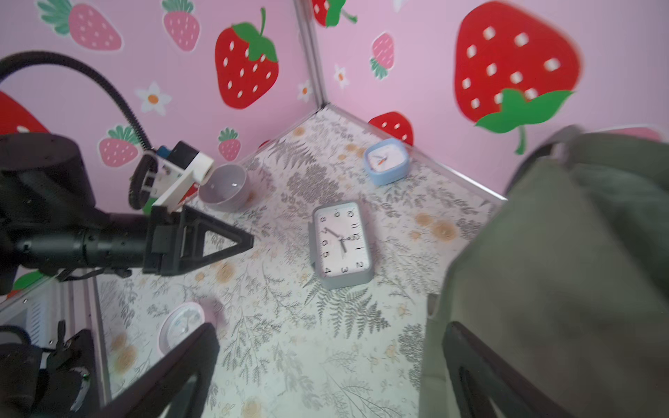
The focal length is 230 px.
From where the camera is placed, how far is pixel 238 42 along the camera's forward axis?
0.554m

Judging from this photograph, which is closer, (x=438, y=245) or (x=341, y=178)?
(x=438, y=245)

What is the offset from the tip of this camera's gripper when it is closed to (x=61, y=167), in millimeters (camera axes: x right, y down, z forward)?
(-217, -79, 93)

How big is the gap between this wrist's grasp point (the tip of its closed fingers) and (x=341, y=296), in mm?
330

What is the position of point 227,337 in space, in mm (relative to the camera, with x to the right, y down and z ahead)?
(-178, 212, 403)

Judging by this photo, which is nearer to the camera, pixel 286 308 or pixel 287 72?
pixel 286 308

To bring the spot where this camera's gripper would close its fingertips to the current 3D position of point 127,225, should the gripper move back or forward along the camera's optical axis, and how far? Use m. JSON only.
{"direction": "forward", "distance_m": 0.137}

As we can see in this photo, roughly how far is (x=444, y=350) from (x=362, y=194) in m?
0.437

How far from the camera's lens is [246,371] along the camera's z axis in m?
0.368

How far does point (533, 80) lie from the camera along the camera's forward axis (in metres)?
0.336

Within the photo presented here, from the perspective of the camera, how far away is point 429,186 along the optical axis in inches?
19.87

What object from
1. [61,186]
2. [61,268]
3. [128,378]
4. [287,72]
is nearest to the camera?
[61,186]

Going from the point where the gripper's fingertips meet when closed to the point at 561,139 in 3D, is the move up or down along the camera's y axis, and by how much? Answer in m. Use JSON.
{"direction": "up", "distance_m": 0.104}

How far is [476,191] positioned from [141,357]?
688 millimetres

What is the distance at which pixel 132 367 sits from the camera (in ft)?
1.314

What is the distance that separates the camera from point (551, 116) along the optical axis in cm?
34.4

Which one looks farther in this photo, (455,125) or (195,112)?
(195,112)

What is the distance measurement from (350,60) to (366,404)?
654mm

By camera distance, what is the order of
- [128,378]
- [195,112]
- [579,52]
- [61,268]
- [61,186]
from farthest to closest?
1. [195,112]
2. [128,378]
3. [579,52]
4. [61,268]
5. [61,186]

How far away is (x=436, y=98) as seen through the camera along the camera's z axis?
47.1 cm

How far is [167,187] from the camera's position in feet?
0.813

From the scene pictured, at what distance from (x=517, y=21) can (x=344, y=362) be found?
50.8 centimetres

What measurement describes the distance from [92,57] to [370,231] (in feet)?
1.937

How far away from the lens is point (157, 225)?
23.4cm

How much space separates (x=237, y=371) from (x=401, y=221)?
1.230ft

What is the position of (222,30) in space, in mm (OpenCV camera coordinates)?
(-240, -362, 521)

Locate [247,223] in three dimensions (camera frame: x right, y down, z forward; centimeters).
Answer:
(-19.0, 3.8, 53.5)
